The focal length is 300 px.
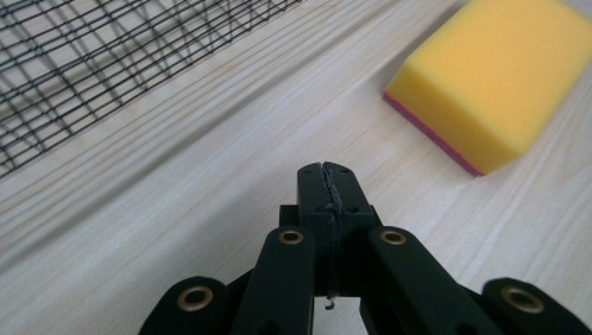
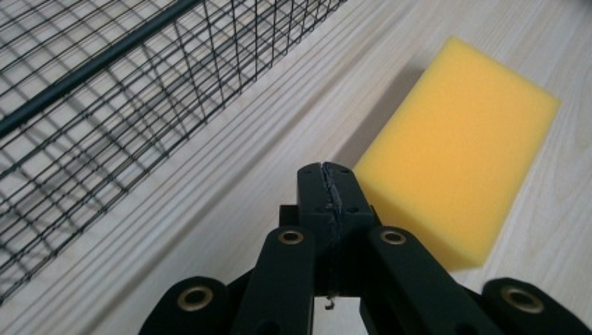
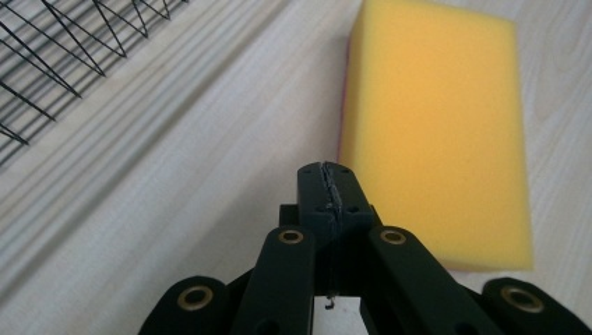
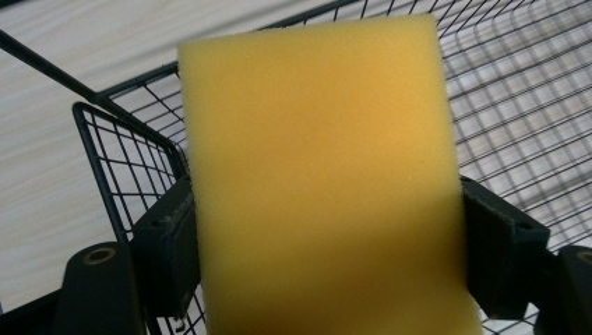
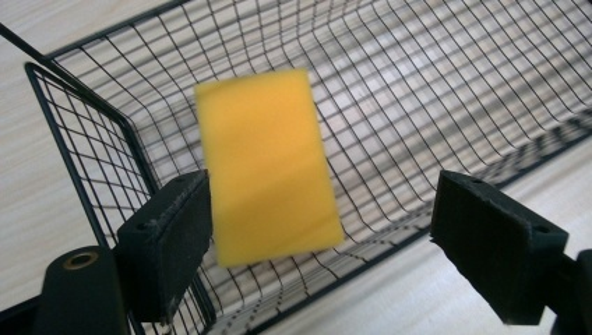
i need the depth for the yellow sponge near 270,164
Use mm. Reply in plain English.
Seen from the camera, the yellow sponge near 270,164 lies at a depth of 169 millimetres.
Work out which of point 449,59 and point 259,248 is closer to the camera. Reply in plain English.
Of point 449,59 and point 259,248, the shallower in depth is point 259,248.
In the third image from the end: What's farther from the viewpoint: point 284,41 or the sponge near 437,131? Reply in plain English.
Of point 284,41 and the sponge near 437,131, the more distant from the viewpoint is point 284,41.
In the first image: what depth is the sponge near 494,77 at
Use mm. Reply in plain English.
Looking through the camera, the sponge near 494,77 is about 148 millimetres away.
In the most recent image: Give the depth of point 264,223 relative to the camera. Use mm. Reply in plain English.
Point 264,223 has a depth from the camera of 162 millimetres.
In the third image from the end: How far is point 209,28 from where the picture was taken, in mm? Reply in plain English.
The depth at point 209,28 is 146 millimetres.
